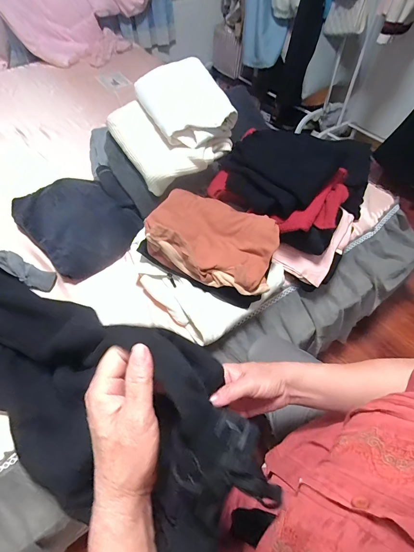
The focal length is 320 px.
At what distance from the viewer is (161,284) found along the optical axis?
718 millimetres

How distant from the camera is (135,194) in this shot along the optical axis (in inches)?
32.82

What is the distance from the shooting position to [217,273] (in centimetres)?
67.0

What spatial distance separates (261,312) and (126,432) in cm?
57.2

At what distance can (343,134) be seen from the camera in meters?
2.068

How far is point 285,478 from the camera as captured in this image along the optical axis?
0.355 m

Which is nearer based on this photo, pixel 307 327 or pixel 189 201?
pixel 189 201

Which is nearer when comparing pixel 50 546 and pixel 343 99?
pixel 50 546

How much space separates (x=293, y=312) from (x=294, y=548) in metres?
0.611

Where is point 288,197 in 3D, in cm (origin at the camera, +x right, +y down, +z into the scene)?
(18.0, -17.3, 70.3)

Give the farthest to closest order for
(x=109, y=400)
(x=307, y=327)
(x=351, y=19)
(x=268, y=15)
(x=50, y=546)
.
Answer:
(x=268, y=15), (x=351, y=19), (x=307, y=327), (x=50, y=546), (x=109, y=400)

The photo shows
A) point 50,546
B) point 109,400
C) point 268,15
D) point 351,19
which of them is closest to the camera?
point 109,400

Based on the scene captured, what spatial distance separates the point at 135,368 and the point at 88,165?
3.269 ft

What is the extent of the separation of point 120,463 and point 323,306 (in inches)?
28.57

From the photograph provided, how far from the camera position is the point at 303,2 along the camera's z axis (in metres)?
1.671

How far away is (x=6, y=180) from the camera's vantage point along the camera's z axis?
1056 mm

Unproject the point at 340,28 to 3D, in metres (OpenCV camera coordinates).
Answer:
(0.697, -1.294, 1.669)

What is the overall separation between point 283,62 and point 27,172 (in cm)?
160.5

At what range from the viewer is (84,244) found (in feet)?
2.529

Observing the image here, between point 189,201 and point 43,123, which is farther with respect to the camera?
point 43,123

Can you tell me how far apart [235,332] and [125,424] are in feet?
1.740

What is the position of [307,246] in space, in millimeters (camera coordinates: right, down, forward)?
(238, -70, 756)

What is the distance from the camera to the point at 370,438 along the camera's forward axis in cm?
27.6
